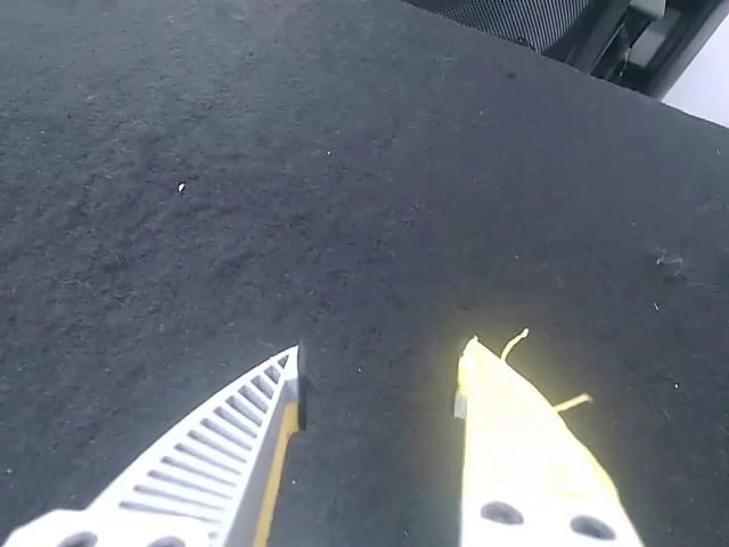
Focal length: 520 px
**depth of the spot at pixel (375, 426)
Give it in millimeters.**
187mm

**What's the z-distance of the spot at pixel (319, 300) from the camera, in millimeters?**
211mm

**Distance of the spot at pixel (319, 300) relative to the spot at pixel (304, 514), in millimeters?**
79mm

**Is the spot at pixel (304, 514) at a shallower depth than the spot at pixel (353, 251)? True or false?**
true

**What's the straight distance from the spot at pixel (375, 426) over to the spot at pixel (353, 251), in millimeters?**
77mm

**I need to know: is the spot at pixel (179, 42) over 460mm from the camera? True or false?**
false

